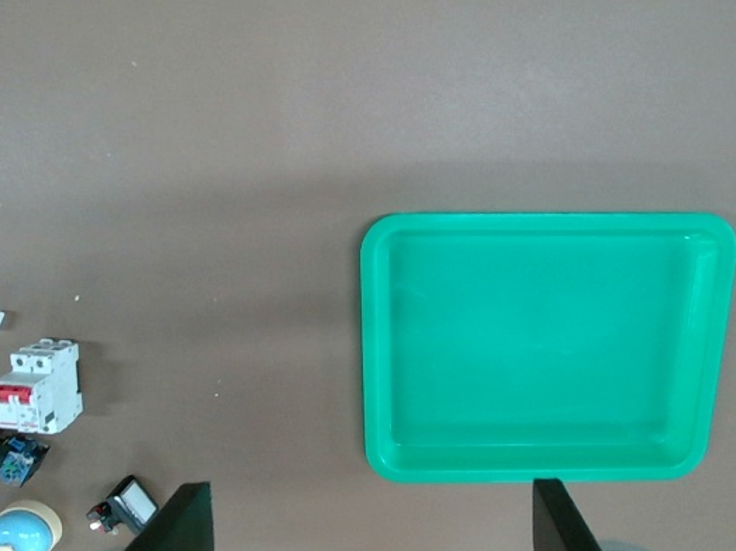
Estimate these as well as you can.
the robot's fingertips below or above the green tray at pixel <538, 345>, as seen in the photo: below
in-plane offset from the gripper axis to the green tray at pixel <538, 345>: right: 0.138 m, down: 0.033 m
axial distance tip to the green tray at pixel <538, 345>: 0.356 m
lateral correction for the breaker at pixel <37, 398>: left
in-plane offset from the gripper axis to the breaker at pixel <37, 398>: left: 0.308 m, down: 0.068 m
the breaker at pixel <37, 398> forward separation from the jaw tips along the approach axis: 0.300 m
